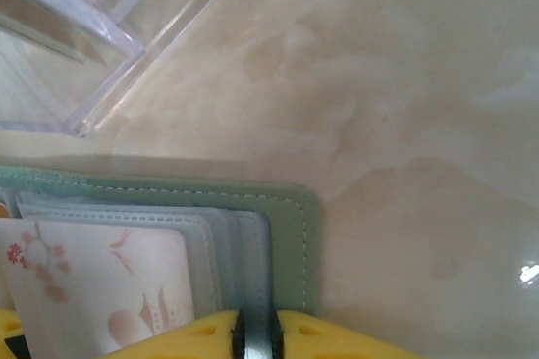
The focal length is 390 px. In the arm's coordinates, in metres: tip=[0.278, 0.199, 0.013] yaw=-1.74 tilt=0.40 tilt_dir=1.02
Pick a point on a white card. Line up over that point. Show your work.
White card: pixel (98, 277)
Where the gripper would land: (260, 326)
Gap right in the image ≈ -0.038 m
Gap up in the image ≈ 0.013 m
Image right, in the arm's axes = (cos(yaw), sin(yaw)) = (cos(-1.74), sin(-1.74)) = (-0.168, -0.986)
Image up, in the arm's axes = (-sin(yaw), cos(yaw)) = (0.986, -0.168)
Move = gap right * image right + gap up * image up = -0.038 * (-0.168, -0.986) + 0.013 * (0.986, -0.168) = (0.019, 0.035) m
Goal = tip + move = (0.278, 0.199) + (0.019, 0.035) = (0.297, 0.234) m
Distance to move = sqrt(0.019^2 + 0.035^2) = 0.040 m
Lined up before moving (within 0.02 m)? 0.040 >= 0.02, so no
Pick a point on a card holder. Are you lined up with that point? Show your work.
Card holder: pixel (291, 228)
Where the gripper would land: (260, 326)
Gap right in the image ≈ 0.007 m
Gap up in the image ≈ 0.026 m
Image right, in the arm's axes = (cos(yaw), sin(yaw)) = (cos(-1.74), sin(-1.74)) = (-0.168, -0.986)
Image up, in the arm's axes = (-sin(yaw), cos(yaw)) = (0.986, -0.168)
Move = gap right * image right + gap up * image up = 0.007 * (-0.168, -0.986) + 0.026 * (0.986, -0.168) = (0.024, -0.011) m
Goal = tip + move = (0.278, 0.199) + (0.024, -0.011) = (0.302, 0.188) m
Distance to move = sqrt(0.024^2 + (-0.011)^2) = 0.026 m
Lined up (within 0.02 m)? 0.026 >= 0.02, so no
